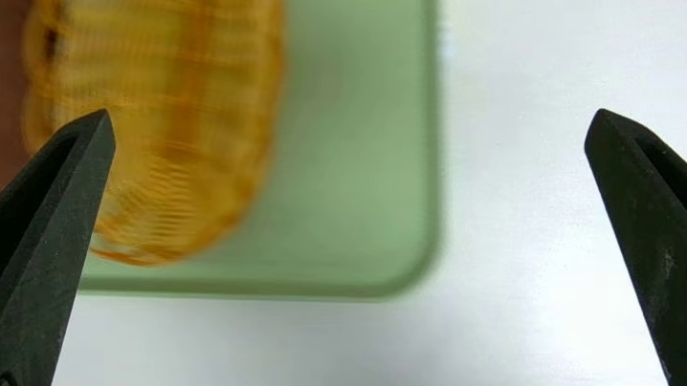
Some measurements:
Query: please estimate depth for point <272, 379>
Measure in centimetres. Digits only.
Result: 33.1
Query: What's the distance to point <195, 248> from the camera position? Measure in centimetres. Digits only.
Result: 28.4
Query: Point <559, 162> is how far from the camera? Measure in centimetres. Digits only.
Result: 30.7
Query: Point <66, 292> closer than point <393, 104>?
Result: Yes.
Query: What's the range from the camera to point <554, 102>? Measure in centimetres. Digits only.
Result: 30.5
